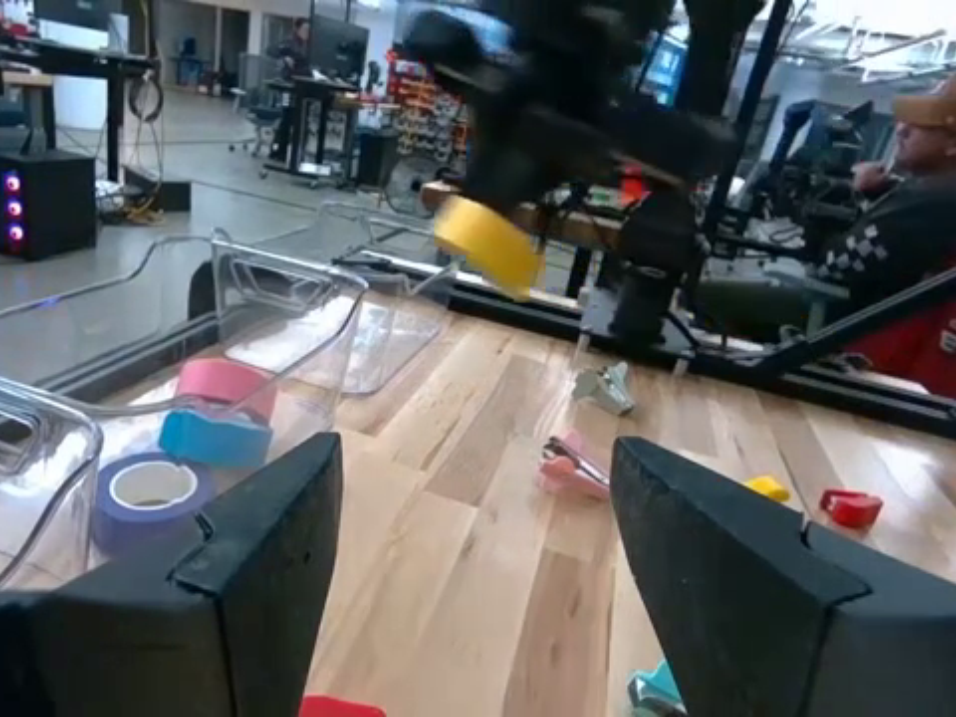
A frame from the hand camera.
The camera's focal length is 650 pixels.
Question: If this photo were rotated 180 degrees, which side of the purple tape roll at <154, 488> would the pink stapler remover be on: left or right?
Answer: left

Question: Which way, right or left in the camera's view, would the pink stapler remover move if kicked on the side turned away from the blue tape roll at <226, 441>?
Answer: left

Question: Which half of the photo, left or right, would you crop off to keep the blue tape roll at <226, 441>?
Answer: right

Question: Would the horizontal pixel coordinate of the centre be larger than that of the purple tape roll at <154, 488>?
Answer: yes

